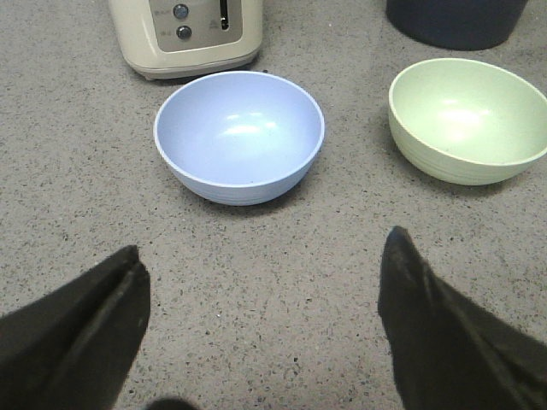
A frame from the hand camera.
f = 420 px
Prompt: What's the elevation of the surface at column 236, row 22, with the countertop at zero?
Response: about 2.5 inches

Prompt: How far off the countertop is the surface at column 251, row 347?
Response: about 0.0 inches

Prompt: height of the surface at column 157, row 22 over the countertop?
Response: about 2.9 inches

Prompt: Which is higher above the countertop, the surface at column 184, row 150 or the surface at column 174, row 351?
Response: the surface at column 184, row 150

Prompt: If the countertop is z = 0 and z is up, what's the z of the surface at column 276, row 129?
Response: about 0.7 inches

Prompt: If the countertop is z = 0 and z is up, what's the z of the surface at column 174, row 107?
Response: about 1.9 inches

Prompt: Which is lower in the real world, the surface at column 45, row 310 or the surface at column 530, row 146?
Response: the surface at column 530, row 146

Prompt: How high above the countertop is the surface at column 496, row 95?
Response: about 1.5 inches

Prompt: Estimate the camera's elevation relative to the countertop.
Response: about 10.8 inches

